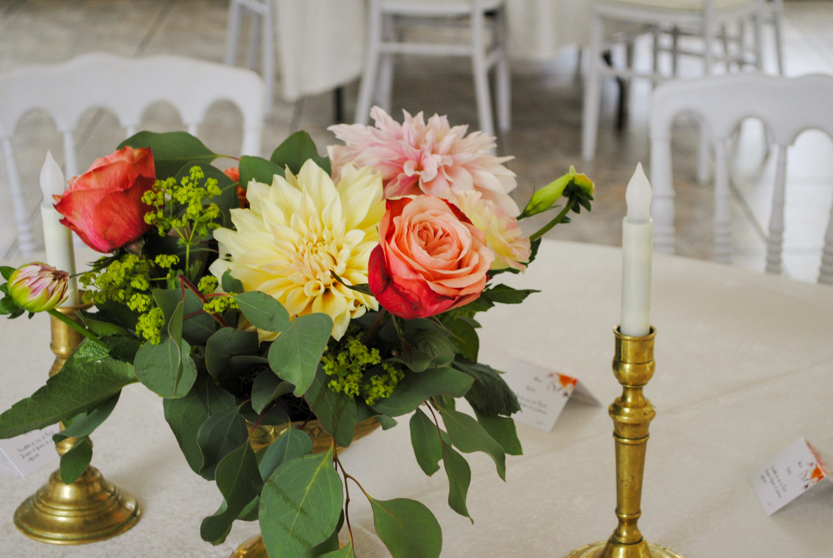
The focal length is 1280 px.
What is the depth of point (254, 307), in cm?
86.2
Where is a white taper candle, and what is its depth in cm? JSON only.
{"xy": [636, 257], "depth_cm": 93.1}
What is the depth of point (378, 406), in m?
0.904
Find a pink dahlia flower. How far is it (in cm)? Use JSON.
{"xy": [425, 158], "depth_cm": 96.5}
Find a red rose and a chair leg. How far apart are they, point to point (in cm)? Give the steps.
Red rose: at (427, 258), depth: about 82.6 cm
Chair leg: at (591, 93), depth: about 404.4 cm
Difference across the image: about 79.1 cm
Depth difference = 404.4 - 82.6 = 321.8 cm
Distance = sqrt(difference across the image^2 + depth difference^2) = sqrt(79.1^2 + 321.8^2) = 331.4 cm
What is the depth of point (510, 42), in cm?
424.2
